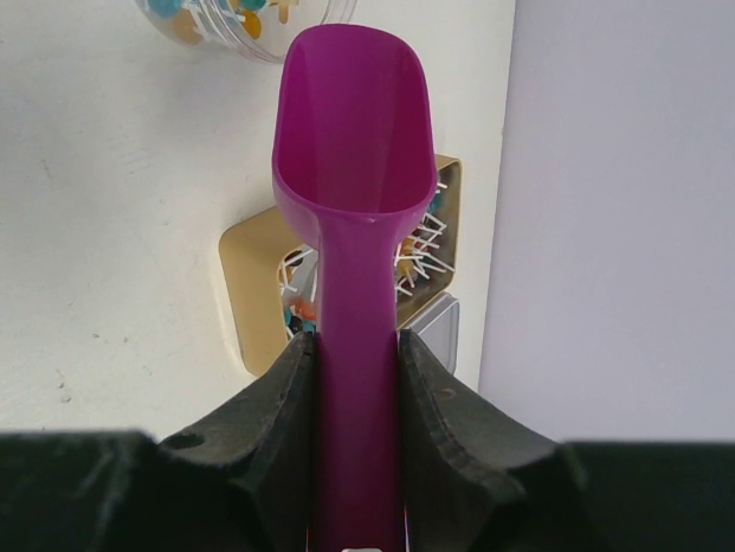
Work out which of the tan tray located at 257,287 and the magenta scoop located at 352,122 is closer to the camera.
the magenta scoop
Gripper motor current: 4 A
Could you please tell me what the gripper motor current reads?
4 A
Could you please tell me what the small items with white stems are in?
The tan container
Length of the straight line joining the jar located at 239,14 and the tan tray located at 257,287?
around 14 cm
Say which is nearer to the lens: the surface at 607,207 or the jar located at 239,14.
the jar located at 239,14
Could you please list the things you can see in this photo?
I can see a magenta scoop held by a dark gripper, a clear jar with colourful items, and a tan container holding small items with white stems, all over a white surface.
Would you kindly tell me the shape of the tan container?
Roughly rectangular with rounded corners
